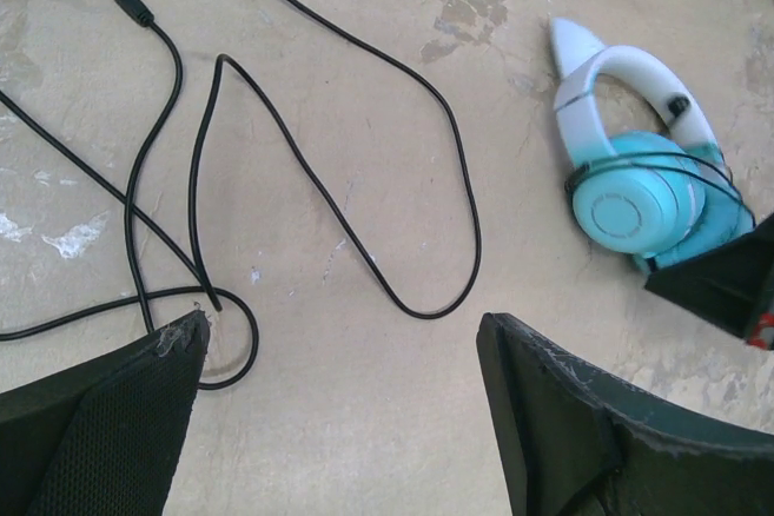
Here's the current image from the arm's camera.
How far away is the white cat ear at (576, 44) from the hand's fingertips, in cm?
33.8

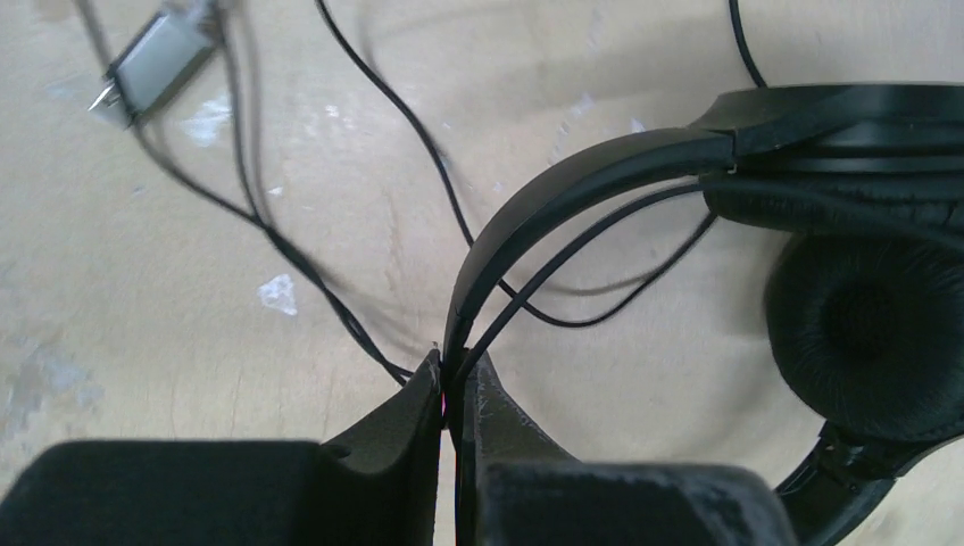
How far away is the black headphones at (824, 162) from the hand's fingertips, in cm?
10.6

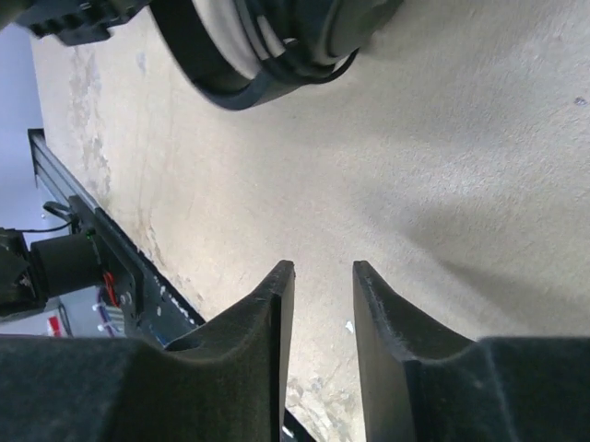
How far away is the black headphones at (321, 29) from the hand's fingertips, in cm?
8.0

